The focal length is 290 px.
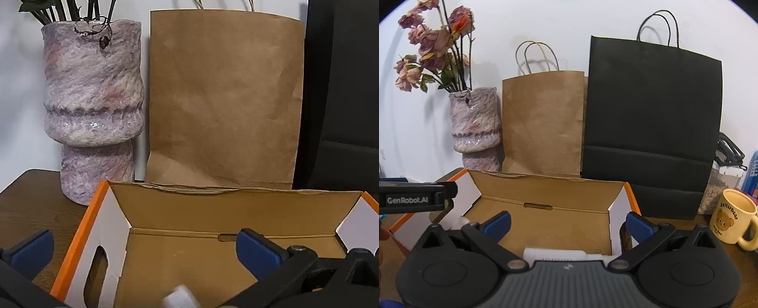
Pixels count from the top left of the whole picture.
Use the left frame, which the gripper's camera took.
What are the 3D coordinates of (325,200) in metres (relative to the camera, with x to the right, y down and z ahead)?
(0.169, 0.056, 0.323)

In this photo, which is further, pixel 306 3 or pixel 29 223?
pixel 306 3

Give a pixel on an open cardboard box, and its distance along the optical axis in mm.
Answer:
[224, 198], 315 mm

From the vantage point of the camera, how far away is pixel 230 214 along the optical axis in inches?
12.73

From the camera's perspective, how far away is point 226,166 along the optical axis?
1.226 feet

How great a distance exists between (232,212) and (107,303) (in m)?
0.173

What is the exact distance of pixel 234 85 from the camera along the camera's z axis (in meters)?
0.347

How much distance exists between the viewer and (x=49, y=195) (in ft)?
1.255

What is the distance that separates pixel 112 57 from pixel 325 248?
13.56 inches

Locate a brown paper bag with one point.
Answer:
[224,97]

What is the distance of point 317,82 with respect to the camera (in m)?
0.326

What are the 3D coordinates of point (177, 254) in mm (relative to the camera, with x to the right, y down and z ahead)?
(-11, 109, 300)

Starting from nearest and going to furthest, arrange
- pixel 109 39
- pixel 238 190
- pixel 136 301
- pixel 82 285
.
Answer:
pixel 82 285 < pixel 136 301 < pixel 109 39 < pixel 238 190

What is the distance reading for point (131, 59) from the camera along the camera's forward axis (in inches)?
12.41

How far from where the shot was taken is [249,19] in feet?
1.059

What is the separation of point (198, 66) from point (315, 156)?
182 mm

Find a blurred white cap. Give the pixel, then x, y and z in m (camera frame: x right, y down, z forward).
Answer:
(178,300), at (-0.006, 0.132, 0.236)

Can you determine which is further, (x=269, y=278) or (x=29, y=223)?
(x=29, y=223)

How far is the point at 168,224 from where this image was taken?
1.064 ft

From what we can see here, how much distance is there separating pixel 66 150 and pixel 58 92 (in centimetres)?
8.4
